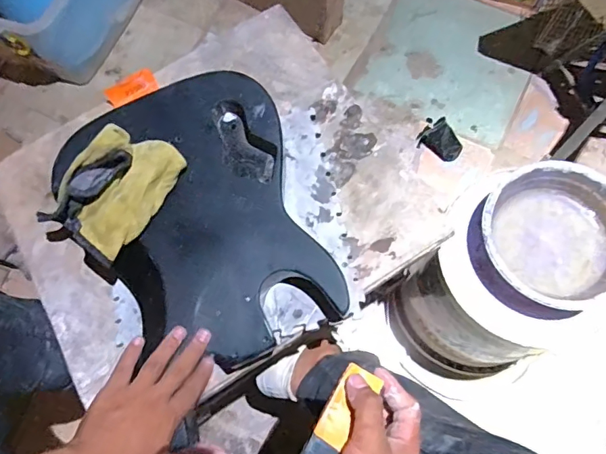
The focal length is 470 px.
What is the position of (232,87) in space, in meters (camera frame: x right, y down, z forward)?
(-0.094, -0.188, 0.635)

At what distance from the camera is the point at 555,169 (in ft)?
2.177

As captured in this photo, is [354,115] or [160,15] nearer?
[354,115]

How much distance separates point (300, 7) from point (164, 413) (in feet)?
3.096

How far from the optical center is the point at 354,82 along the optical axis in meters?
1.191

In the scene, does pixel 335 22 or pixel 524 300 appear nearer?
pixel 524 300

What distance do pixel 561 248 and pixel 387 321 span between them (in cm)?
37.8

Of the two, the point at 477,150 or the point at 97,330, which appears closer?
the point at 97,330

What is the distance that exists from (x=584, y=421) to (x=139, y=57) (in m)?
1.317

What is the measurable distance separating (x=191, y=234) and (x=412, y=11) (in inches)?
37.73

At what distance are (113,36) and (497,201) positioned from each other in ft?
3.438

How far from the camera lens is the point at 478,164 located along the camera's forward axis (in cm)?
108.8

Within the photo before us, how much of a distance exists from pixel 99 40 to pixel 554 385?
4.272ft

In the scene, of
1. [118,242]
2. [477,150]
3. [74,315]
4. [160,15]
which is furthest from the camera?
[160,15]

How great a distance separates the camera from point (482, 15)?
1.226 meters

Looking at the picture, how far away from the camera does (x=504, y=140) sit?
110.8cm

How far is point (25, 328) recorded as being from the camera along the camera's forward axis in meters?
0.566

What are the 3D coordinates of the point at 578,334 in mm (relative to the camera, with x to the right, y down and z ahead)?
(557, 218, 955)

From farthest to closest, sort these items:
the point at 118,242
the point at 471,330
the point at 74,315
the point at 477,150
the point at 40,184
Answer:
the point at 477,150
the point at 471,330
the point at 40,184
the point at 74,315
the point at 118,242

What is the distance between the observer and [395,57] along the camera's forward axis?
1191 millimetres

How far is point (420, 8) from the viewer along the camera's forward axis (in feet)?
4.028

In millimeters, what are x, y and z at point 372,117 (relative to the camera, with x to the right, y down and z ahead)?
(173, -273, 1175)

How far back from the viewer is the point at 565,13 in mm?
1049
